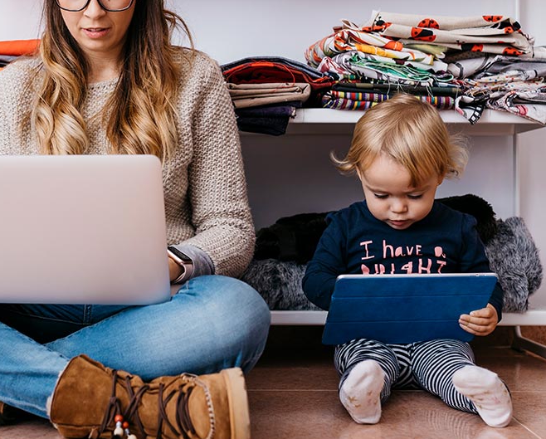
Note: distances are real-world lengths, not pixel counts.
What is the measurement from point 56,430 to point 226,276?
0.34 metres

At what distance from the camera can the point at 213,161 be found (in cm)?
143

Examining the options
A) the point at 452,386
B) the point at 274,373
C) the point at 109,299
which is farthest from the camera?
the point at 274,373

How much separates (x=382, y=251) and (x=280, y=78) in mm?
442

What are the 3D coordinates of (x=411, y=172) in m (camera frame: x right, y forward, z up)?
(0.24, 1.40, 0.08)

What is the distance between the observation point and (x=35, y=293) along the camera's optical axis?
3.52 feet

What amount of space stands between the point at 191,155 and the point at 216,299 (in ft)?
1.16

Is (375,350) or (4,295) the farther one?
(375,350)

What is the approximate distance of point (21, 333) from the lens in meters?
1.17

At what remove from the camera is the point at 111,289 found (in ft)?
3.53

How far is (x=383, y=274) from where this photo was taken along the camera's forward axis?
1340mm

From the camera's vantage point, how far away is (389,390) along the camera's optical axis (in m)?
1.36

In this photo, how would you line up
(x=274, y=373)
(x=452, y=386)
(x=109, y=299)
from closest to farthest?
(x=109, y=299) → (x=452, y=386) → (x=274, y=373)

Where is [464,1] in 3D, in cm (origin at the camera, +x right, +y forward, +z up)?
(49, 200, 56)

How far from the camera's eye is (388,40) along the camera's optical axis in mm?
1679

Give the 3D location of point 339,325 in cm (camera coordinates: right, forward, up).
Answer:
(12, 140, -19)

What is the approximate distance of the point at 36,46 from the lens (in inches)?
66.5

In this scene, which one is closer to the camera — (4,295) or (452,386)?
(4,295)

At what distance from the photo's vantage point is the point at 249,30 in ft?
6.54

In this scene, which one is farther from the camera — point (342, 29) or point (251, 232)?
point (342, 29)

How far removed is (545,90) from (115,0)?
3.00 feet

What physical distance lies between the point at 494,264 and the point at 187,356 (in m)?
0.86

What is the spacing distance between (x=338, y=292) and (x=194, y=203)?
0.31 m
